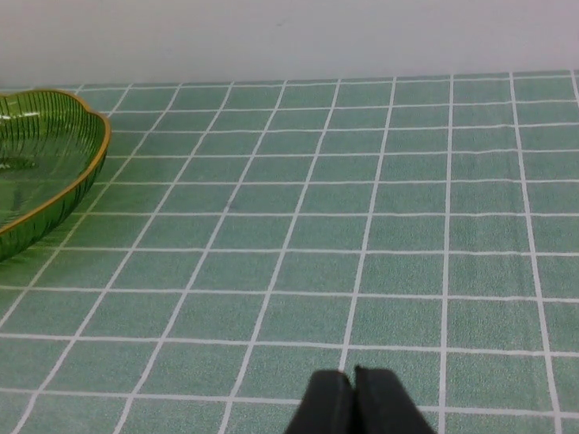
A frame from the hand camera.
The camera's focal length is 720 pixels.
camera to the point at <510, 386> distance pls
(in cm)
32.0 cm
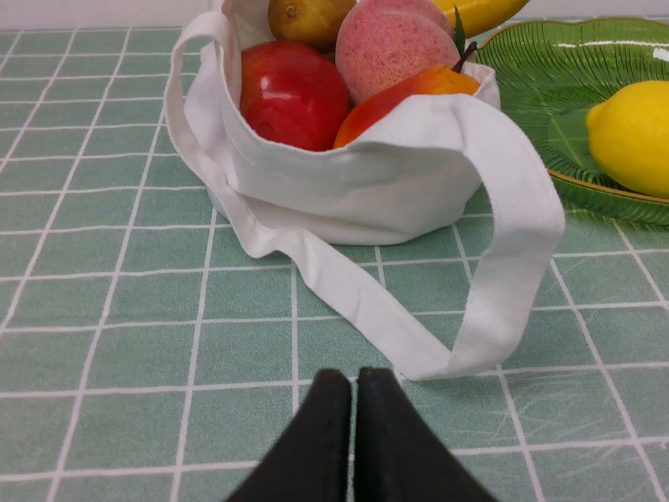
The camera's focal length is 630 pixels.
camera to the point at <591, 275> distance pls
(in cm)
33.9 cm
